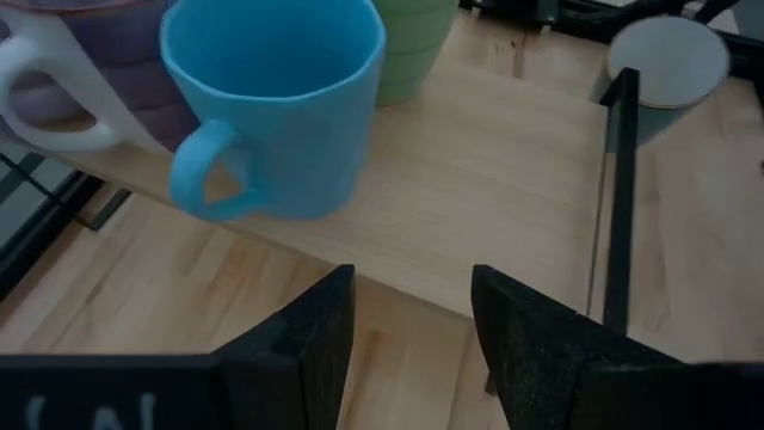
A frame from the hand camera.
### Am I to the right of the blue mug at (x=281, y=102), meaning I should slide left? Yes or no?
Yes.

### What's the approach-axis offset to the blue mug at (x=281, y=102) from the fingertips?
4.1 centimeters.

